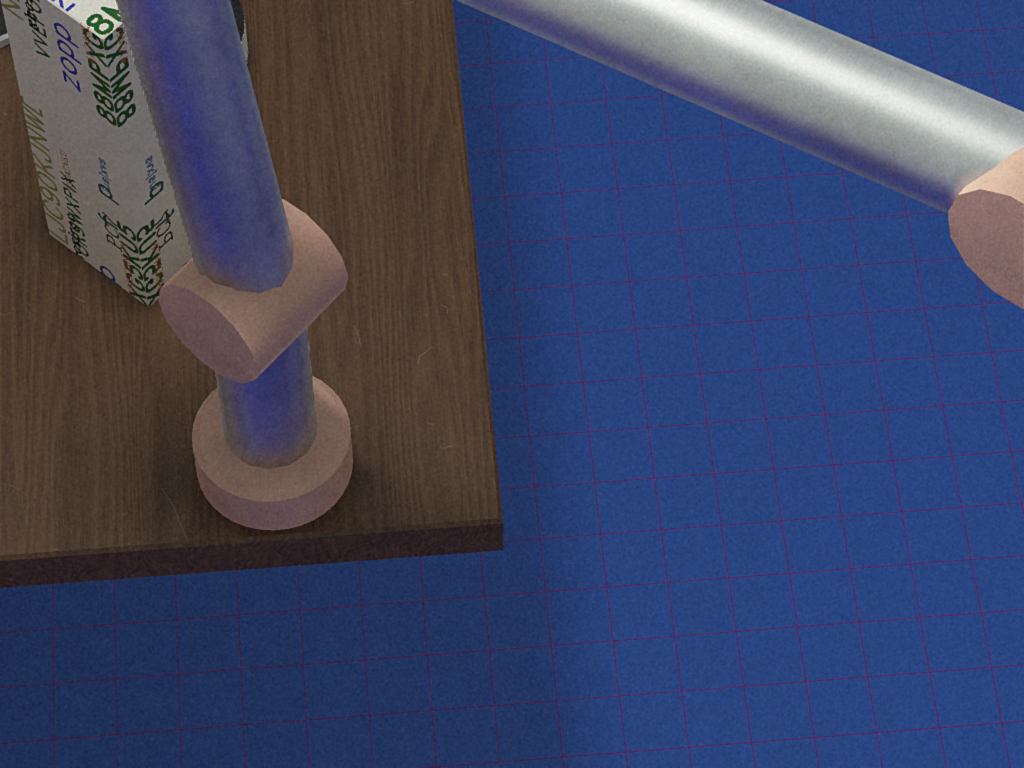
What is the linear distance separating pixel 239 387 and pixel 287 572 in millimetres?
836

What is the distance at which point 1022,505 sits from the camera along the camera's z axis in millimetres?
2354

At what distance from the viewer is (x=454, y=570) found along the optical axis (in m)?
2.326

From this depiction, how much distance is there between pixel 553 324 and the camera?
8.011ft

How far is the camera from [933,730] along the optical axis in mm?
2256

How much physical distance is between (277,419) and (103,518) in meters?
0.118

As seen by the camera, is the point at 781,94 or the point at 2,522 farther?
the point at 2,522

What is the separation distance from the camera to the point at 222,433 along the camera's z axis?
61.75 inches

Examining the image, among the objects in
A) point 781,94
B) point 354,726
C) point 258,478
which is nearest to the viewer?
point 781,94

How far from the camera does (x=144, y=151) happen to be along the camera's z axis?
155.7 cm

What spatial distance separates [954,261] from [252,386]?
1080 millimetres

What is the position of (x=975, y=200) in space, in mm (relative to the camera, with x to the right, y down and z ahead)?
(164, -65, 1150)

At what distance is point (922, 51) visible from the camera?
8.476 ft

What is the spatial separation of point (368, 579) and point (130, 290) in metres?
0.703

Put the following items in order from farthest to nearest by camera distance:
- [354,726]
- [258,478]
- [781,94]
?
[354,726]
[258,478]
[781,94]

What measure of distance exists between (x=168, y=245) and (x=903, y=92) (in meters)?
0.564

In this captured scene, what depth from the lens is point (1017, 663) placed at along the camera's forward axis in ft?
7.493

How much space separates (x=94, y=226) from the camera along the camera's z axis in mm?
1627

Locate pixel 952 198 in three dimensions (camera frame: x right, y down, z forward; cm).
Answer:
(15.8, -6.6, 116.3)

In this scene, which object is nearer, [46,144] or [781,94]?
[781,94]

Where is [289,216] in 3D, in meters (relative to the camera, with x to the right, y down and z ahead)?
(-0.100, -0.075, 1.456)

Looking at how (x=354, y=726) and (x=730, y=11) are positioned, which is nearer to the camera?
(x=730, y=11)

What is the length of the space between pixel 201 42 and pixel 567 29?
0.196 meters
